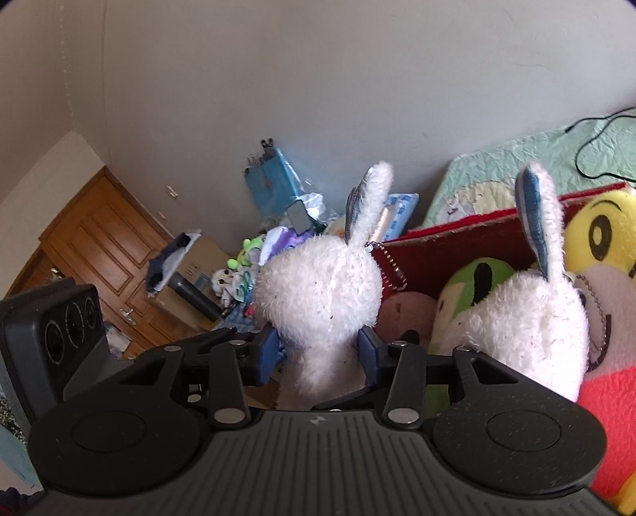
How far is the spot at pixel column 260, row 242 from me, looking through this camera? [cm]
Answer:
96.0 cm
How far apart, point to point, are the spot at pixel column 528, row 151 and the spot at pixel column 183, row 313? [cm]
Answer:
118.1 cm
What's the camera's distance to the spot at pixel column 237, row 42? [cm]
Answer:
58.9 cm
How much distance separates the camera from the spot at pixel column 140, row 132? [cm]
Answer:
120.8 cm
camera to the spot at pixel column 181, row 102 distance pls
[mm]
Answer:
883 mm
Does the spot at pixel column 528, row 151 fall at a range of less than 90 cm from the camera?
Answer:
yes
